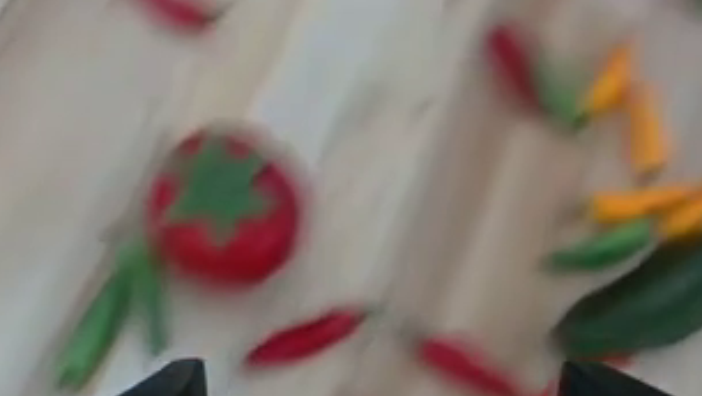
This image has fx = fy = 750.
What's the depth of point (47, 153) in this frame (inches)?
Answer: 14 in.
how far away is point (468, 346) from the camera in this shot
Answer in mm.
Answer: 341 mm.
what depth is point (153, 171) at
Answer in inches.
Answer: 14 in.
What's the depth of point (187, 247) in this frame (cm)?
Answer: 28 cm.
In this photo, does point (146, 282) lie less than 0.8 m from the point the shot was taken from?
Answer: Yes.
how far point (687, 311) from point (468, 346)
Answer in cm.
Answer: 10 cm.
